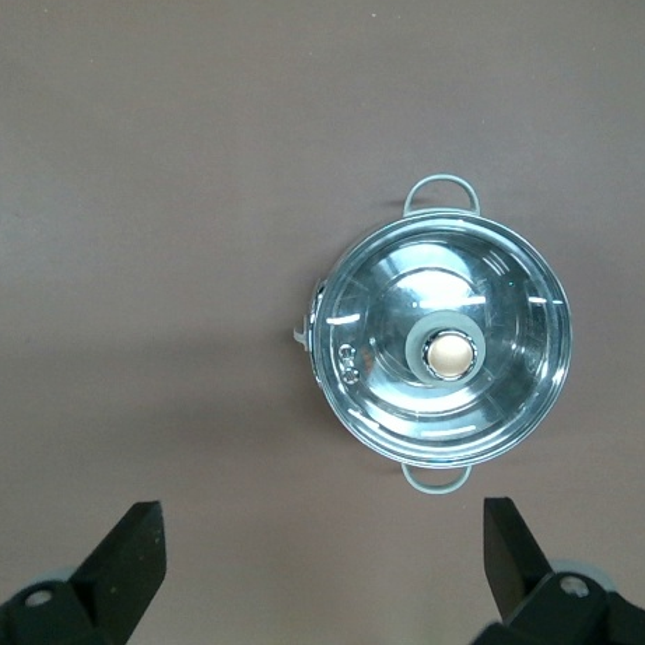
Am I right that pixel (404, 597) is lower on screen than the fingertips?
yes
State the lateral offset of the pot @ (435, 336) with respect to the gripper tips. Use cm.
7.8 right
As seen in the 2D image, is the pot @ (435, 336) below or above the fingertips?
above
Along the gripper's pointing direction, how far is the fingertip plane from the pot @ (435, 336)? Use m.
0.302
